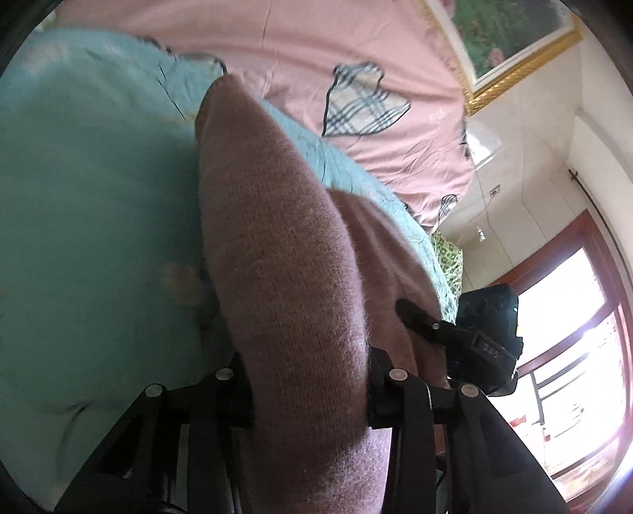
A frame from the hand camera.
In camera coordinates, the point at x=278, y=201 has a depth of nine centimetres.
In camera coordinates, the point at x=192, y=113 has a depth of eighteen centimetres.
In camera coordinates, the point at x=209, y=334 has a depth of fifteen centimetres.
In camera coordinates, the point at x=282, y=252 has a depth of nine centimetres.
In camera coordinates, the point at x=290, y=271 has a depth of eight centimetres.
